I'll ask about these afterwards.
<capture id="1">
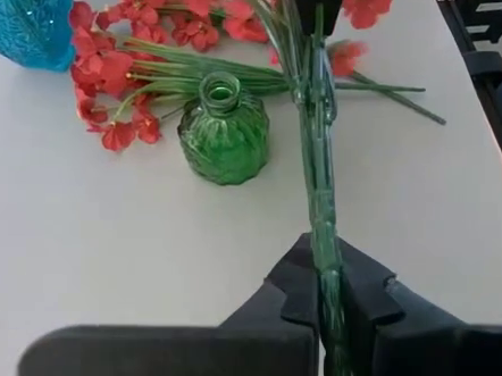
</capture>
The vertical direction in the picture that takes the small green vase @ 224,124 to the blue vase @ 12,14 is up.
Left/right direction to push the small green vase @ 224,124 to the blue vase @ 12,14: left.
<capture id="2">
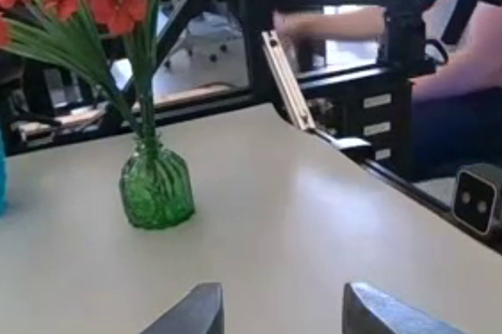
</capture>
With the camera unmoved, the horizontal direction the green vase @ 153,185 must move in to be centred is right.
